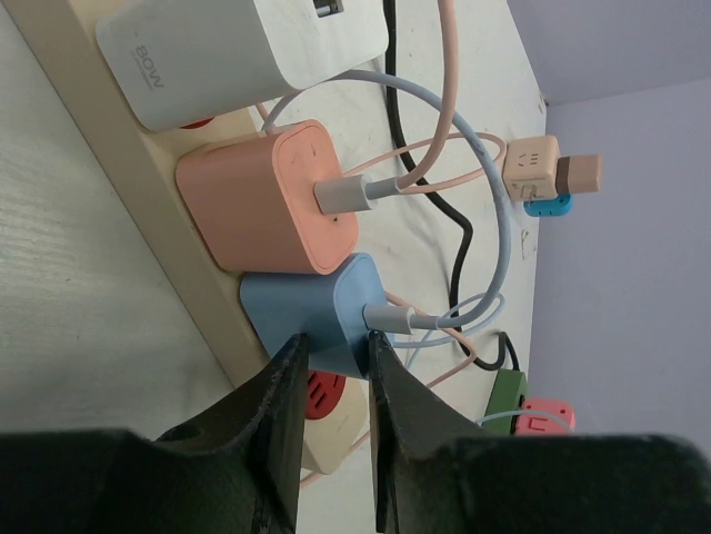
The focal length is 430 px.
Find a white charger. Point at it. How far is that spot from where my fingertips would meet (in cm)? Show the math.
Where the fingertips would meet: pixel (338, 342), depth ≈ 14.8 cm
White charger: pixel (189, 61), depth ≈ 10.0 cm
Ahead = object depth − fingertip depth = 10.0 − 14.8 = -4.8 cm
Right of the fingertips ≈ -3.2 cm
Down from the fingertips ≈ -7.3 cm
Straight-line distance = √(ahead² + right² + down²) = √((-4.8)² + (-3.2)² + (-7.3)²) = 9.3 cm
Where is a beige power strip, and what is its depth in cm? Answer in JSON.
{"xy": [139, 158], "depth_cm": 12.6}
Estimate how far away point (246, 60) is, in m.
0.09
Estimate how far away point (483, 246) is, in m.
0.47
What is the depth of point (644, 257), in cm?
65.6
